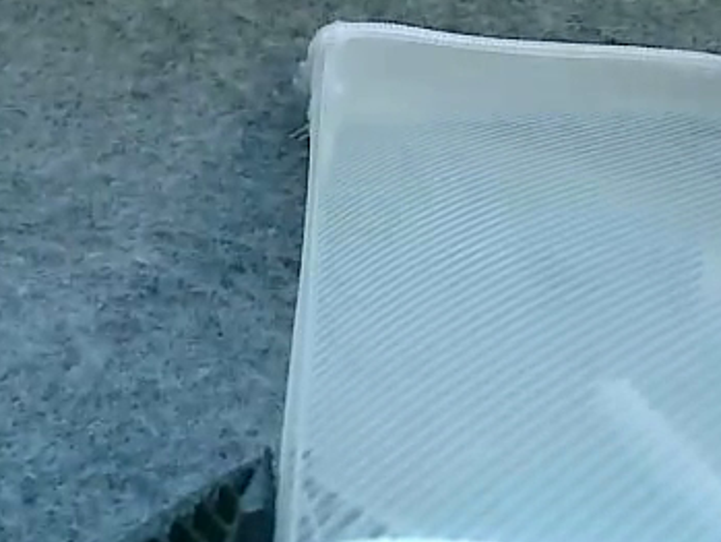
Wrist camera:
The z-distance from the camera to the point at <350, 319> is 0.214 metres.
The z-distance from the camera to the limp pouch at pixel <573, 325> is 0.214 metres.
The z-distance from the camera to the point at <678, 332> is 0.214 metres.
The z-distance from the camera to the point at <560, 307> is 0.217 metres.
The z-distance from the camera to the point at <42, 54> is 0.301 metres.
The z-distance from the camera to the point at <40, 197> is 0.270 metres.
